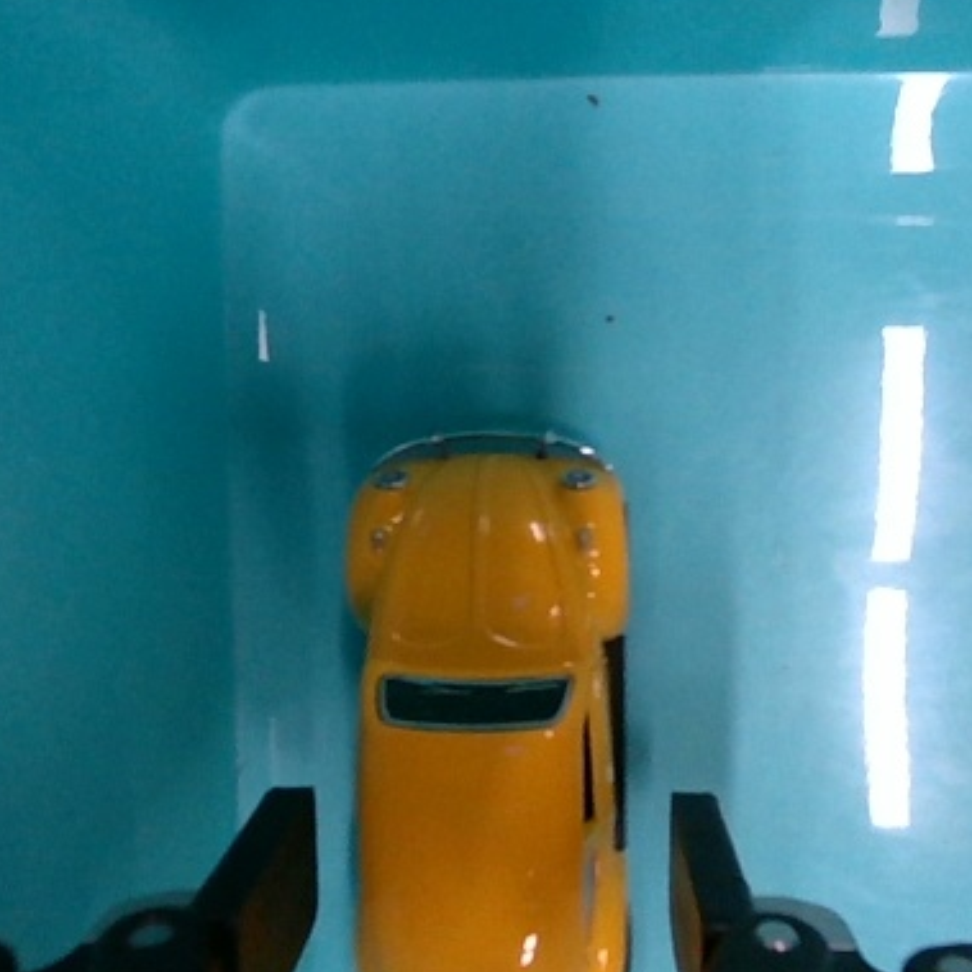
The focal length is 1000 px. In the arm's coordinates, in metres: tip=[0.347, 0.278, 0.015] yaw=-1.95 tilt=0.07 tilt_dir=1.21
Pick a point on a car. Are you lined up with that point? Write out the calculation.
Car: pixel (488, 714)
Going straight down, the gripper lands at: (491, 840)
Gap right in the picture ~ 0.004 m
Gap up in the picture ~ 0.028 m
Picture right, in the arm's axes = (cos(yaw), sin(yaw)) = (cos(-1.95), sin(-1.95)) = (-0.370, -0.929)
Picture up, in the arm's axes = (-sin(yaw), cos(yaw)) = (0.929, -0.370)
Move = gap right * picture right + gap up * picture up = 0.004 * (-0.370, -0.929) + 0.028 * (0.929, -0.370) = (0.025, -0.014) m
Goal = tip + move = (0.347, 0.278) + (0.025, -0.014) = (0.372, 0.264) m
Length of the move = sqrt(0.025**2 + (-0.014)**2) = 0.029 m
Lined up (within 0.02 m)? 0.029 >= 0.02, so no
